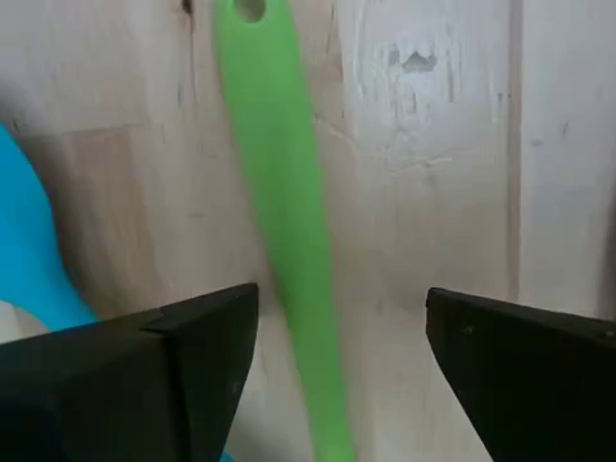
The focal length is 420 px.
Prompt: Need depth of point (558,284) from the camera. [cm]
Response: roughly 11.1 cm

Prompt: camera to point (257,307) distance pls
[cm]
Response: roughly 10.0 cm

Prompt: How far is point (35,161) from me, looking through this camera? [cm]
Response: roughly 9.4 cm

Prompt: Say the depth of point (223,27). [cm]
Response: roughly 9.0 cm

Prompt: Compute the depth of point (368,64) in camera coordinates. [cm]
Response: roughly 9.5 cm

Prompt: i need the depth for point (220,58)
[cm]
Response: roughly 9.2 cm

